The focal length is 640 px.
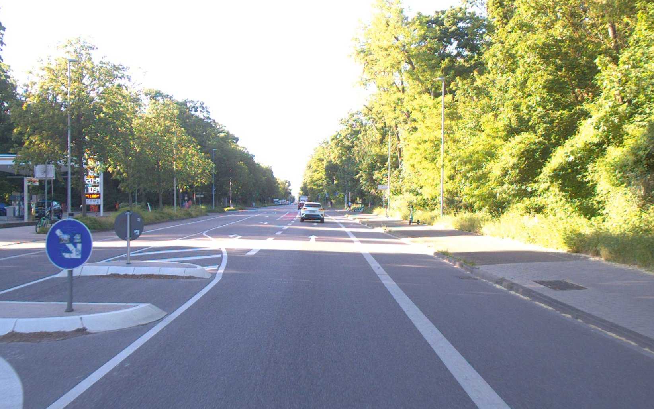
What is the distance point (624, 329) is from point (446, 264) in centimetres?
886

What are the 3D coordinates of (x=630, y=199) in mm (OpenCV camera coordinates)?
(8058, -134, 17005)

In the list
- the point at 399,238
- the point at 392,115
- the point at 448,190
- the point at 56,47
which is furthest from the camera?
the point at 392,115

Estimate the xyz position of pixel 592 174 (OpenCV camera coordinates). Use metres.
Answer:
(8.76, -0.94, 21.13)

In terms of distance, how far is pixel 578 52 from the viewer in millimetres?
34504

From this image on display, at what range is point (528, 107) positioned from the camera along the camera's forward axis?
29886 millimetres

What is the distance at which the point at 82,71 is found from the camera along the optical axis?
34183 mm

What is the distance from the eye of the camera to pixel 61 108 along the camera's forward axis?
35.0m

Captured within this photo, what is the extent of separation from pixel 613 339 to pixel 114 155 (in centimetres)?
3470

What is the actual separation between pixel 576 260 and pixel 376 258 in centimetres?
524

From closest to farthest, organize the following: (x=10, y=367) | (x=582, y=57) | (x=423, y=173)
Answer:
(x=10, y=367)
(x=582, y=57)
(x=423, y=173)

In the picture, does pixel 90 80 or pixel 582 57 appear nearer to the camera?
pixel 582 57

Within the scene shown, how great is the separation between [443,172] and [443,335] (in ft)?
108

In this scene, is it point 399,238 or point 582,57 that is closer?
point 399,238

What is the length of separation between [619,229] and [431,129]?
2755cm

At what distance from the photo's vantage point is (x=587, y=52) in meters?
28.3

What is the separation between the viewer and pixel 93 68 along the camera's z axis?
37.7 metres

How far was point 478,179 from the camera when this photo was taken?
29955mm

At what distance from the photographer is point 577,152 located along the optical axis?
2104 cm

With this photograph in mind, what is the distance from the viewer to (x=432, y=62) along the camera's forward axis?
51.3m

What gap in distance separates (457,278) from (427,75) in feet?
130

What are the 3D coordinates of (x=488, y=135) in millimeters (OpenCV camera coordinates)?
(7510, -3069, 29825)

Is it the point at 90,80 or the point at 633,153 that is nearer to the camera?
the point at 633,153
